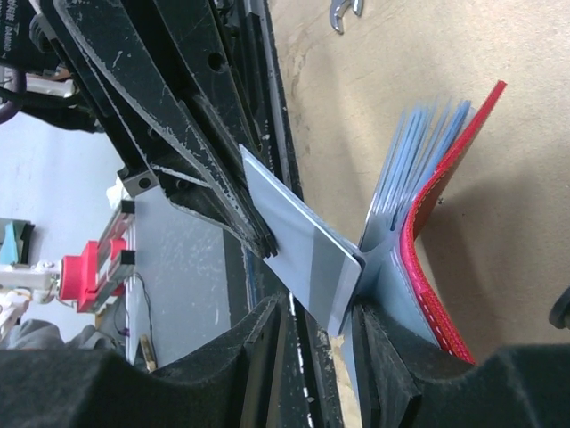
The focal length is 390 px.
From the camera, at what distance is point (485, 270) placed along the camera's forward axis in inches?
7.37

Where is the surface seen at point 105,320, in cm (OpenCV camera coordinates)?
(-48.2, 28.8, 108.7)

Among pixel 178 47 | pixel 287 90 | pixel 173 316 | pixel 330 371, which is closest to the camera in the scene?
pixel 178 47

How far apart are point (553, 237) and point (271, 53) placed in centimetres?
33.4

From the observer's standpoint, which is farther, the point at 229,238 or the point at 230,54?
the point at 229,238

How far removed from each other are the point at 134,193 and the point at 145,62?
77 mm

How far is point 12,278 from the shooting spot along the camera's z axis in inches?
36.69

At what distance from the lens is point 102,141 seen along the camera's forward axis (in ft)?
9.003

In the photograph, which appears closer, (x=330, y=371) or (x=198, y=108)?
(x=198, y=108)

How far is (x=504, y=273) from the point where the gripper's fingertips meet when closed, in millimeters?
101

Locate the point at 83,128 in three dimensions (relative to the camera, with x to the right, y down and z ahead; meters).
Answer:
(-0.908, -0.385, 1.841)

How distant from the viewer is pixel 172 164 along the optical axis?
193 mm

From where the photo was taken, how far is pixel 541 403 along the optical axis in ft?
0.101

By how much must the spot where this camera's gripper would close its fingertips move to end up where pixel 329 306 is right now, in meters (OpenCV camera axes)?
(0.004, -0.004, -0.005)

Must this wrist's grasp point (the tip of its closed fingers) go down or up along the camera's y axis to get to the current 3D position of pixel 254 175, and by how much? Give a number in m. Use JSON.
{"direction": "up", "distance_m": 0.052}

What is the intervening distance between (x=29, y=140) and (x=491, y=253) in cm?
322.0

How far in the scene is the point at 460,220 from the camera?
0.203 meters

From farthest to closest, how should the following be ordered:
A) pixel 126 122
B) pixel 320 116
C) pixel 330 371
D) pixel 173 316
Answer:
pixel 173 316, pixel 320 116, pixel 330 371, pixel 126 122

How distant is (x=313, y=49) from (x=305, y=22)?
0.117ft

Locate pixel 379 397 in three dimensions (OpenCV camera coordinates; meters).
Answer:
(0.025, 0.047, 0.097)

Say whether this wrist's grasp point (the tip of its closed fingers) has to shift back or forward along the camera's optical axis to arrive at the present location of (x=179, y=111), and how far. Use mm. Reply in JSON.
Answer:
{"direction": "forward", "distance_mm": 19}

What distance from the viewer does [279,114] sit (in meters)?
0.383

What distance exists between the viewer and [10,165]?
106.03 inches

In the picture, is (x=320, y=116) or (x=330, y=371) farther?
(x=320, y=116)

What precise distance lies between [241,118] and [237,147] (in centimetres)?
1.4

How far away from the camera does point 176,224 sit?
0.590 m

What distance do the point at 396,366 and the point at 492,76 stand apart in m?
0.179
